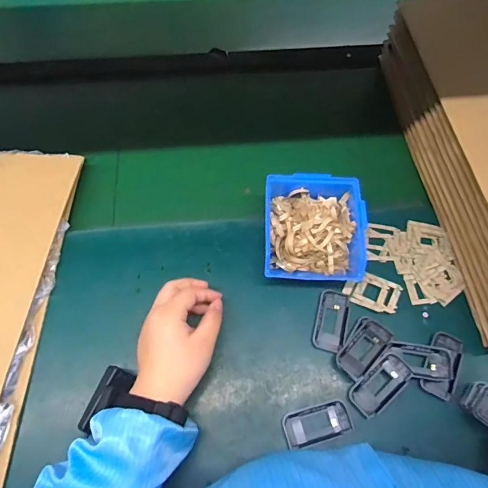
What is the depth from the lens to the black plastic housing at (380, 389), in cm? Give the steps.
Edge pixels: (404, 361), (357, 409)
Real size across the line of sight ~ 7.9 cm
Apparent size = sqrt((404 - 357)**2 + (409 - 361)**2) = 67 px
Focal length ~ 390 px
Distance = focal length * real size / apparent size = 390 * 7.9 / 67 = 46.0 cm
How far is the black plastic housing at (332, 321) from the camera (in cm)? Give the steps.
Edge pixels: (336, 291), (325, 351)
Real size across the line of sight ~ 7.7 cm
Apparent size = sqrt((336 - 325)**2 + (351 - 291)**2) = 61 px
Distance = focal length * real size / apparent size = 390 * 7.7 / 61 = 49.2 cm
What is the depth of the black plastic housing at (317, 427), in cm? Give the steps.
Edge pixels: (284, 434), (348, 414)
Real size across the line of sight ~ 7.7 cm
Apparent size = sqrt((348 - 284)**2 + (434 - 414)**2) = 67 px
Distance = focal length * real size / apparent size = 390 * 7.7 / 67 = 44.8 cm
